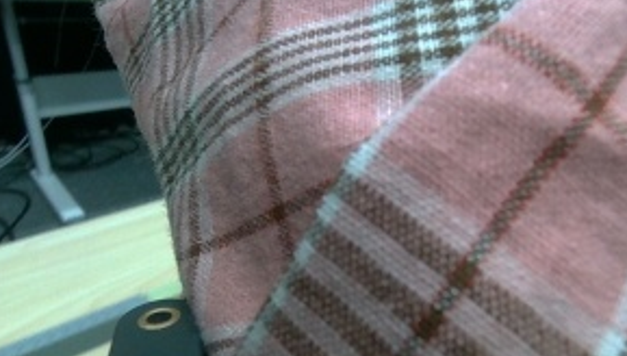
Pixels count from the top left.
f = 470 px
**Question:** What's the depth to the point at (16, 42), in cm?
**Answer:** 170.0 cm

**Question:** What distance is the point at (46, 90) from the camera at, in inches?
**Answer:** 73.5 in

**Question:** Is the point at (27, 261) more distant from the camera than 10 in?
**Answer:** Yes

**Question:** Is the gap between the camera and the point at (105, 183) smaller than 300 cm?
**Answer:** Yes

